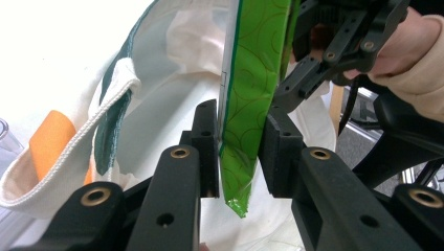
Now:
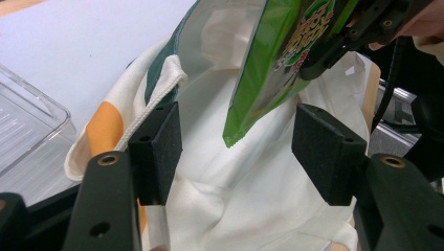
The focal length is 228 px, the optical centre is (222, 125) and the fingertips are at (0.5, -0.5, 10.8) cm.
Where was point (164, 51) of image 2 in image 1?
[120, 54]
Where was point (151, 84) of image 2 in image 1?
[104, 90]
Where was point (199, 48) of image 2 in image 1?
[164, 51]
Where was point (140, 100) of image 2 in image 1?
[95, 108]
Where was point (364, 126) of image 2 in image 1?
[331, 126]
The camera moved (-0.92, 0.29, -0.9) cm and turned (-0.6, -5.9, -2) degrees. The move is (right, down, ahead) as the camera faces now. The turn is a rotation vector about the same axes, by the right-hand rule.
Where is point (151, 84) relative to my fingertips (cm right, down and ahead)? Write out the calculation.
Same point in image 1: (104, 90)
Lens distortion: small
Corrected for the turn = (104, 90) rotated by (0.6, 5.9, 2) degrees = (133, 86)
Parallax in x = 133 - 151 = -18 px
Pixels from centre = 133 - 222 = -89 px
Depth = (focal length * move right - pixels from centre * move ahead) / parallax = (228 * (-0.92) - (-89) * (-0.9)) / (-18) = (-209.76 - 80.1) / (-18) = -289.86 / (-18) = 16.1 cm
Right of the camera = (x - centre x) * depth / focal length = (151 - 222) * 16.1 / 228 = -5.0 cm
Down from the camera = (y - centre y) * depth / focal length = (84 - 125) * 16.1 / 228 = -2.9 cm
Offset = (right, down, depth) - fingertips = (-5.0, -2.9, 16.1) - (0.5, -0.5, 10.8) = (-5.5, -2.4, 5.3) cm
If I closed now, would that point be between the fingertips? no
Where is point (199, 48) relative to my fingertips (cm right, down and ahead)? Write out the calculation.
Same point in image 1: (164, 51)
Lens distortion: small
Corrected for the turn = (164, 51) rotated by (0.6, 5.9, 2) degrees = (191, 48)
Parallax in x = 191 - 199 = -8 px, too small to triangulate
Estimated depth: about 29.0 cm
Right of the camera = (x - centre x) * depth / focal length = (199 - 222) * 29.0 / 228 = -2.9 cm
Down from the camera = (y - centre y) * depth / focal length = (48 - 125) * 29.0 / 228 = -9.8 cm
Offset = (right, down, depth) - fingertips = (-2.9, -9.8, 29.0) - (0.5, -0.5, 10.8) = (-3.4, -9.3, 18.2) cm
If I closed now, would that point be between the fingertips? no
